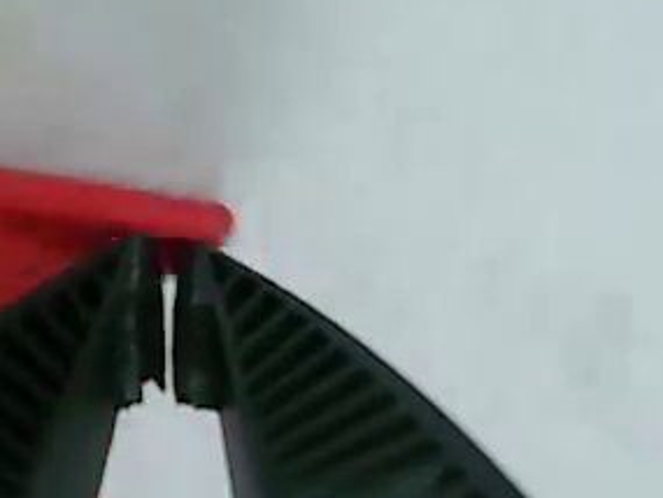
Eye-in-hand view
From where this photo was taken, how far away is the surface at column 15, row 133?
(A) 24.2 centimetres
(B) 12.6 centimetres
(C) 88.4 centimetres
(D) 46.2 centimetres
B
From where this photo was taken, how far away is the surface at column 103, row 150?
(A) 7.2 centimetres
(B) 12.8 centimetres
B
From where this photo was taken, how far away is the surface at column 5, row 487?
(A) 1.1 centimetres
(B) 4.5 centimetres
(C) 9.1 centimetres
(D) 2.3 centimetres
C
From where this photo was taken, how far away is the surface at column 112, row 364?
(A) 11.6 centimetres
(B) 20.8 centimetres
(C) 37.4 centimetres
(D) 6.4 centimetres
A
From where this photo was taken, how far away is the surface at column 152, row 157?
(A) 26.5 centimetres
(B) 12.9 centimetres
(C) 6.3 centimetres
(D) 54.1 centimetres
B
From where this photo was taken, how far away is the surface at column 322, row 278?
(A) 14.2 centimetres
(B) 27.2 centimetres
A
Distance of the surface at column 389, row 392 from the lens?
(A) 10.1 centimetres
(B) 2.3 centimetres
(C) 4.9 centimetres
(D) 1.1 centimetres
A
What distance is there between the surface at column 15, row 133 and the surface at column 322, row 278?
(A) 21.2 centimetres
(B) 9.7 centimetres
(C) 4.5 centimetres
C
